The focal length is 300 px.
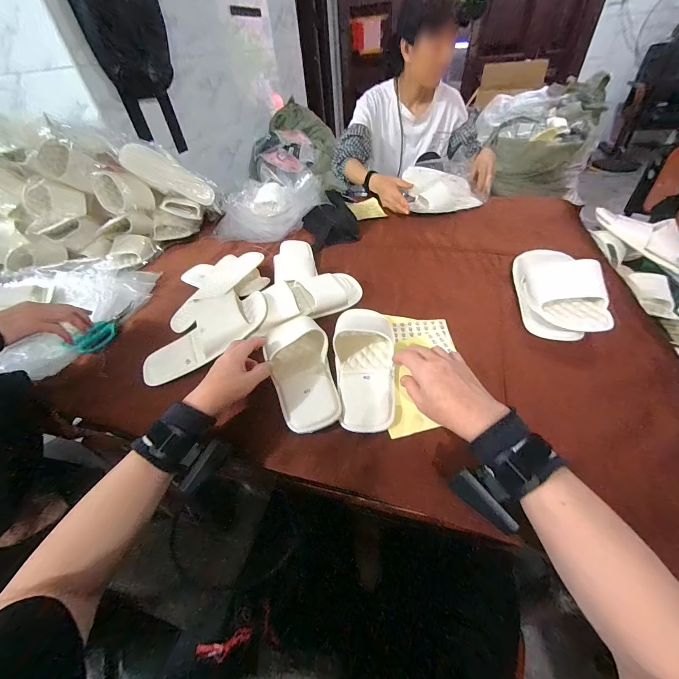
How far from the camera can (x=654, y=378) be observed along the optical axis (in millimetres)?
429

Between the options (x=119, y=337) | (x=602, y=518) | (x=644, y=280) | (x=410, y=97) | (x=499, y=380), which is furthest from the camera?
(x=410, y=97)

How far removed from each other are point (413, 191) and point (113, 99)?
173.7 centimetres

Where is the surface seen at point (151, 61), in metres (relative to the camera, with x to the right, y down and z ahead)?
(-1.035, -1.535, 1.665)

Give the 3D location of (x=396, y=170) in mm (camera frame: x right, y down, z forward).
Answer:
(230, -685, 1223)

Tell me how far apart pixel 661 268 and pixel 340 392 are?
934 mm

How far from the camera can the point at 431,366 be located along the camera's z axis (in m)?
0.346

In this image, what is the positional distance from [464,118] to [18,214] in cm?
142.0

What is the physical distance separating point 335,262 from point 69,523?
0.648m

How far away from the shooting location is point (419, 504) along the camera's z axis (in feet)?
1.221

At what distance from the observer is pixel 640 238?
76.7 centimetres

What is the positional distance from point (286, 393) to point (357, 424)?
0.396 feet

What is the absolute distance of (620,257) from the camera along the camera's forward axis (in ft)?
2.497

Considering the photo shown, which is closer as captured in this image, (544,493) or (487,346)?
(544,493)

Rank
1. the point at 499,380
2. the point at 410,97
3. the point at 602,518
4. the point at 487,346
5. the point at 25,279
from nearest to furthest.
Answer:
the point at 602,518
the point at 499,380
the point at 487,346
the point at 25,279
the point at 410,97

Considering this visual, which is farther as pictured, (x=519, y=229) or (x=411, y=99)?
(x=411, y=99)

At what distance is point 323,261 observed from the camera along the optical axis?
76.4cm

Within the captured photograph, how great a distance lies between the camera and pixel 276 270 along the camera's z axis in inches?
26.05

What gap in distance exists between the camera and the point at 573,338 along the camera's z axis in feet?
1.661

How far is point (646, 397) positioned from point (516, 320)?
20.6 cm

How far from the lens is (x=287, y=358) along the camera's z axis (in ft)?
1.688

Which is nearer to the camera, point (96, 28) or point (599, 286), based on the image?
point (599, 286)

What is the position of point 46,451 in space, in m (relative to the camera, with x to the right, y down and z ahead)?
(-0.562, 0.214, 0.578)
